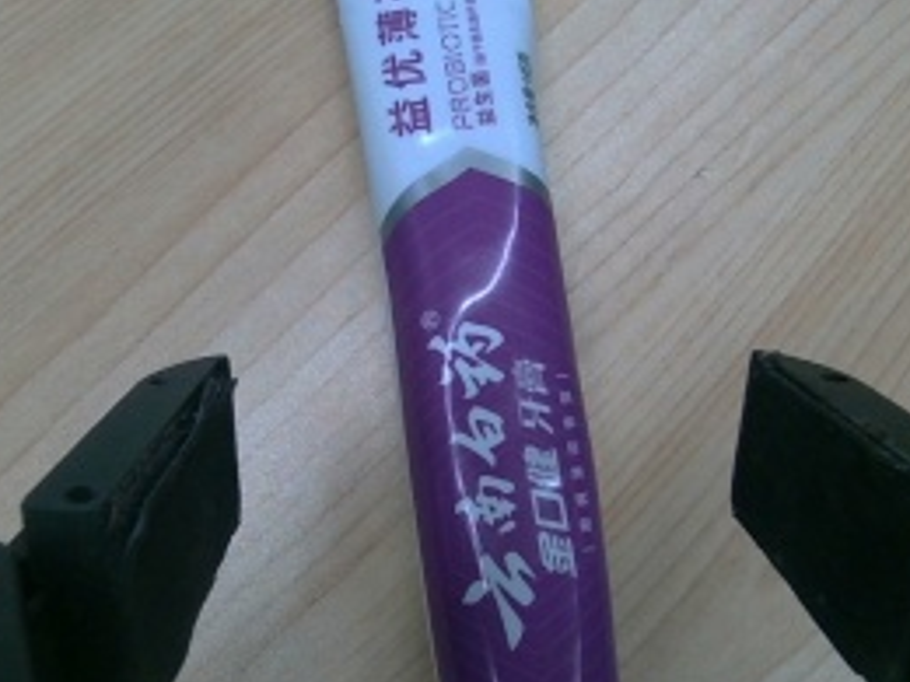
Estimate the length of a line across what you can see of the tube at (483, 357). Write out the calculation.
Physical size ≈ 3.1 cm
Edge pixels: (401, 371), (570, 344)
Size in the image = √((570 - 401)² + (371 - 344)²) = 171 px
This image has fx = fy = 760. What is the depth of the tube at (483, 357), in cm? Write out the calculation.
Distance from the camera = focal length · physical size / size in the image = 760 · 3.1 / 171 = 13.8 cm
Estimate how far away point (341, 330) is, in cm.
15.6
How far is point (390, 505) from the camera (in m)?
0.150
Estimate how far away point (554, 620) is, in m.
0.123
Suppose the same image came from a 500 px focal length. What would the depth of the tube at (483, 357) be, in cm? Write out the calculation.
Distance from the camera = focal length · physical size / size in the image = 500 · 3.1 / 171 = 9.1 cm
